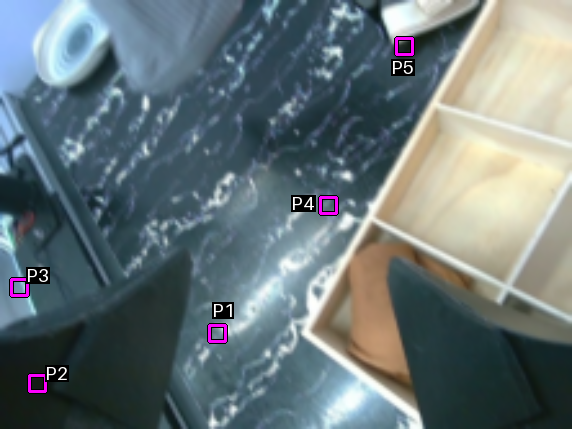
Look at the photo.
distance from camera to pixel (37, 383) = 0.06 meters.
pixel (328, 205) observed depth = 0.36 meters.
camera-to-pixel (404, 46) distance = 0.37 meters.
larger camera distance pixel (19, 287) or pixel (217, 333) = Pixel (19, 287).
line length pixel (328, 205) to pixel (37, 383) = 0.32 meters.
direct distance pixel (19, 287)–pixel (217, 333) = 0.39 meters.
